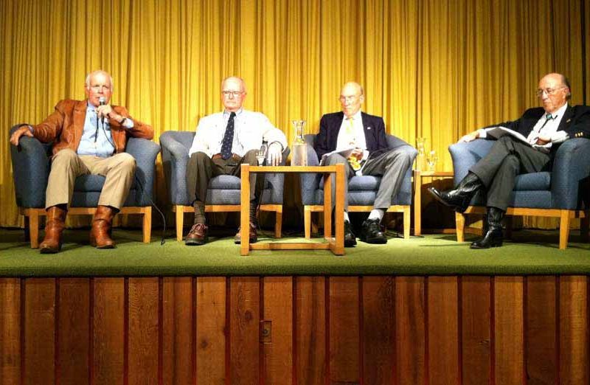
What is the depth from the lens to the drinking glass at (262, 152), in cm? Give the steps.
Opposite edges: (263, 142), (260, 165)
Physical size across the line of sight ≈ 13.0 cm
Size in pixels = √((263 - 260)² + (165 - 142)²) = 23 px
Focal length ≈ 520 px
Depth = focal length · physical size / size in pixels = 520 · 13.0 / 23 = 293.9 cm
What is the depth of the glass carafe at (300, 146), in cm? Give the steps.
Opposite edges: (299, 119), (299, 166)
Physical size across the line of sight ≈ 25.4 cm
Size in pixels = 166 - 119 = 47 px
Depth = focal length · physical size / size in pixels = 520 · 25.4 / 47 = 281.0 cm
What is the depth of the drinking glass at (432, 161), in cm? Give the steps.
Opposite edges: (432, 149), (431, 171)
Physical size across the line of sight ≈ 16.8 cm
Size in pixels = √((432 - 431)² + (171 - 149)²) = 22 px
Depth = focal length · physical size / size in pixels = 520 · 16.8 / 22 = 397.1 cm
